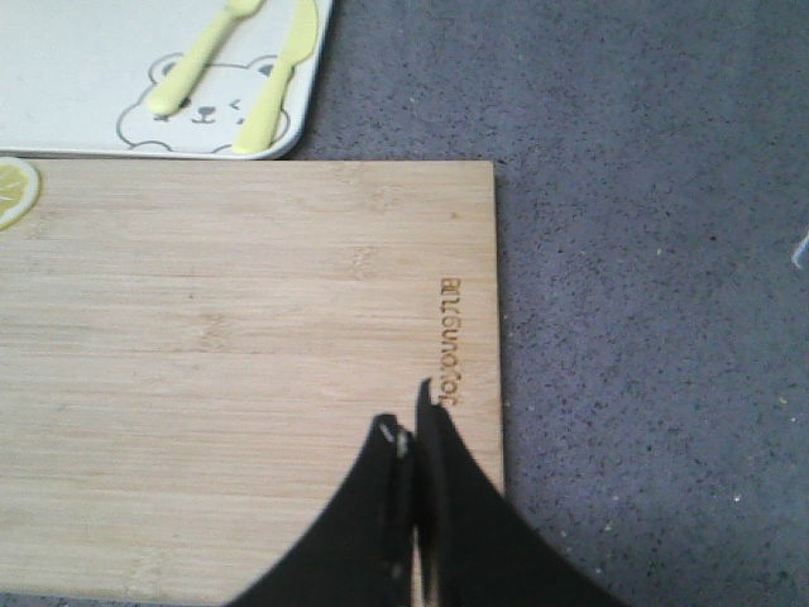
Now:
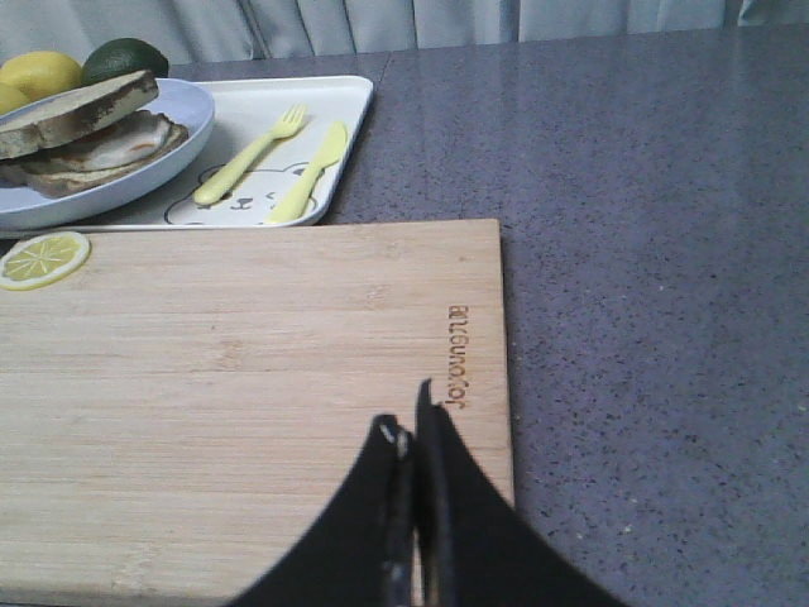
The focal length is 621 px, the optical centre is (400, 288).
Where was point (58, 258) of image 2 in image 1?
[6, 196]
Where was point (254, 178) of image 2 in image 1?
[215, 77]
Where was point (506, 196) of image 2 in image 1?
[501, 118]
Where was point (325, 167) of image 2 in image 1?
[296, 64]
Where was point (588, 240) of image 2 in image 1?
[587, 184]
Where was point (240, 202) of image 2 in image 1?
[202, 113]
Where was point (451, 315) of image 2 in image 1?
[443, 290]
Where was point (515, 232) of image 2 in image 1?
[509, 169]
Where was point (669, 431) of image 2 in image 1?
[653, 423]
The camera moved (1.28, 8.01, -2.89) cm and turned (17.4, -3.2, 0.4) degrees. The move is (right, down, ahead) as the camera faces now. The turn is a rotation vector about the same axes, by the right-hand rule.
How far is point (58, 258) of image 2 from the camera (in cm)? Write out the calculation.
Same point in image 1: (6, 196)
Lens distortion: small
With the camera's turn undone = (6, 196) rotated by (-17.4, 3.2, -0.4) degrees = (52, 389)
Shift in y = 389 − 258 = 131 px
Pixels from centre = 389 − 288 = 101 px
Depth = (focal length × move down − pixels from centre × move ahead) ÷ shift = (621 × 8.01 − 101 × (-2.89)) ÷ 131 = (4974.21 − (-291.89)) ÷ 131 = 5266.1 ÷ 131 = 40.2 cm
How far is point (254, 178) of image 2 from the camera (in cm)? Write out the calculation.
Same point in image 1: (215, 77)
Lens distortion: small
With the camera's turn undone = (215, 77) rotated by (-17.4, 3.2, -0.4) degrees = (260, 276)
Shift in y = 276 − 178 = 98 px
Pixels from centre = 276 − 288 = -12 px
Depth = (focal length × move down − pixels from centre × move ahead) ÷ shift = (621 × 8.01 − (-12) × (-2.89)) ÷ 98 = (4974.21 − 34.68) ÷ 98 = 4939.53 ÷ 98 = 50.4 cm
